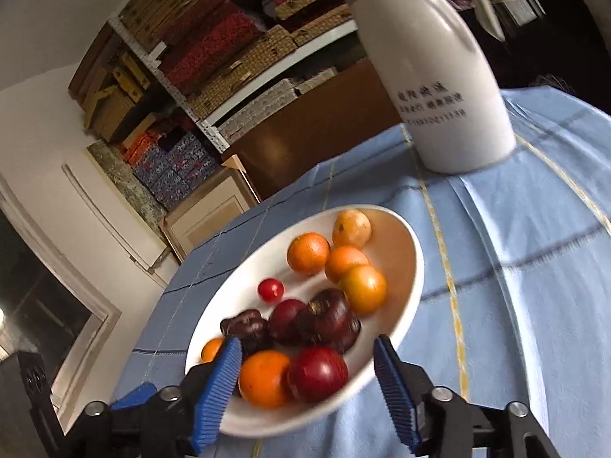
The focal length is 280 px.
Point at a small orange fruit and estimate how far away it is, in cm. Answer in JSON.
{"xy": [362, 285], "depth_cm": 19.5}
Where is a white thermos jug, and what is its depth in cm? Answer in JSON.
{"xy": [432, 68], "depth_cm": 20.2}
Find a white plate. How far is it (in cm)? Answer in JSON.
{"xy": [392, 250], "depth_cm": 23.4}
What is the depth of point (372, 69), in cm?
81.6
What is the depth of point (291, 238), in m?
0.35
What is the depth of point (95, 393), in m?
0.89
